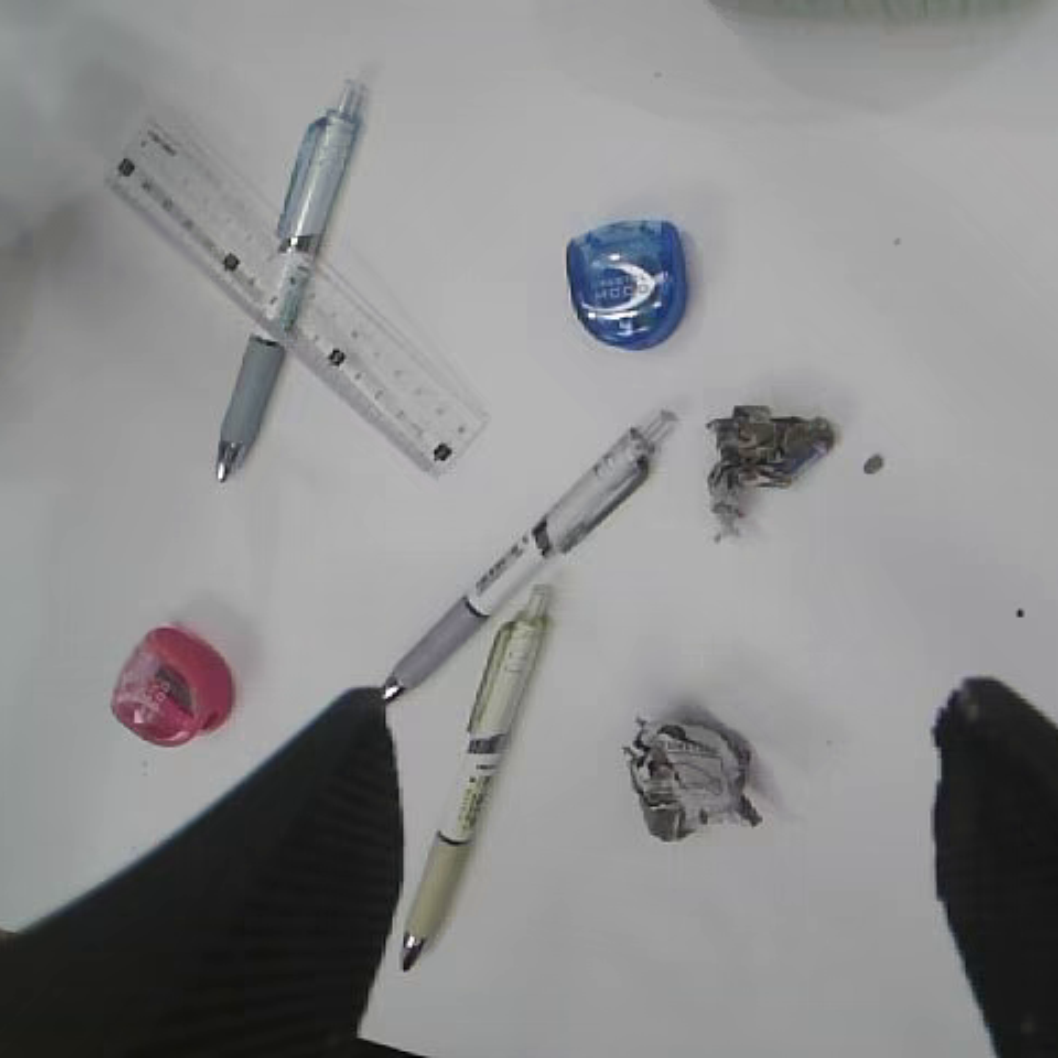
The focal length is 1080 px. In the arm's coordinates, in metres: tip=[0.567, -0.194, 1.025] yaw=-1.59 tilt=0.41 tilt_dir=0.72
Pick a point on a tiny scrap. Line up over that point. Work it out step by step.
Tiny scrap: at (763, 450)
Going straight down, the gripper lands at: (853, 477)
Error right in the picture ≈ -0.026 m
Error up in the picture ≈ 0.009 m
Picture right, in the arm's axes = (cos(yaw), sin(yaw)) = (cos(-1.59), sin(-1.59)) = (-0.019, -1.000)
Picture up, in the arm's axes = (-sin(yaw), cos(yaw)) = (1.000, -0.019)
Move = error right × picture right + error up × picture up = -0.026 × (-0.019, -1.000) + 0.009 × (1.000, -0.019) = (0.009, 0.026) m
Target = tip + move = (0.567, -0.194) + (0.009, 0.026) = (0.576, -0.168) m
Length of the move = √(0.009² + 0.026²) = 0.028 m
Lined up before moving (within 0.02 m)? 0.028 ≥ 0.02, so no
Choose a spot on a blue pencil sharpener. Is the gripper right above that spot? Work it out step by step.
Blue pencil sharpener: at (627, 265)
Going straight down, the gripper lands at: (853, 477)
Error right in the picture ≈ -0.071 m
Error up in the picture ≈ 0.067 m
Picture right, in the arm's axes = (cos(yaw), sin(yaw)) = (cos(-1.59), sin(-1.59)) = (-0.019, -1.000)
Picture up, in the arm's axes = (-sin(yaw), cos(yaw)) = (1.000, -0.019)
Move = error right × picture right + error up × picture up = -0.071 × (-0.019, -1.000) + 0.067 × (1.000, -0.019) = (0.068, 0.070) m
Target = tip + move = (0.567, -0.194) + (0.068, 0.070) = (0.635, -0.124) m
Length of the move = √(0.068² + 0.070²) = 0.098 m
Lined up (within 0.02 m)? 0.098 ≥ 0.02, so no
